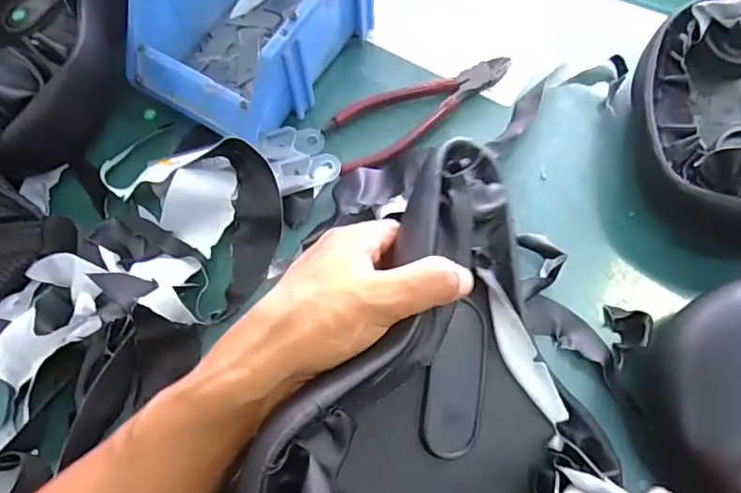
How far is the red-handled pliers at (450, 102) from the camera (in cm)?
39.0
